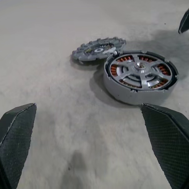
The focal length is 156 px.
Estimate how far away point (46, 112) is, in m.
0.20
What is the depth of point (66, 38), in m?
0.34
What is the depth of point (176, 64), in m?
0.26
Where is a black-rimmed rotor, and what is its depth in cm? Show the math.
Pixel: (141, 71)
Opposite edges: (103, 77), (177, 77)
Size in pixels = 177 - 103 = 74 px
True size ≈ 9.2 cm
Depth = focal length * true size / size in pixels = 156 * 9.2 / 74 = 19.4 cm
